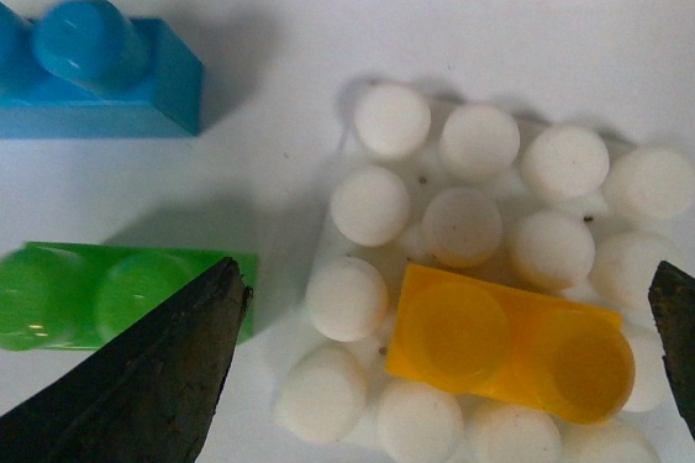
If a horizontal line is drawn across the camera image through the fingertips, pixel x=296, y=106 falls above it.
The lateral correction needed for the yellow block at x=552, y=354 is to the right.
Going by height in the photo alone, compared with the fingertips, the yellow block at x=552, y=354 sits lower.
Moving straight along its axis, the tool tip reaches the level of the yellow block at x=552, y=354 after 0.7 cm.
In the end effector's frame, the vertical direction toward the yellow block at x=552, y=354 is down.
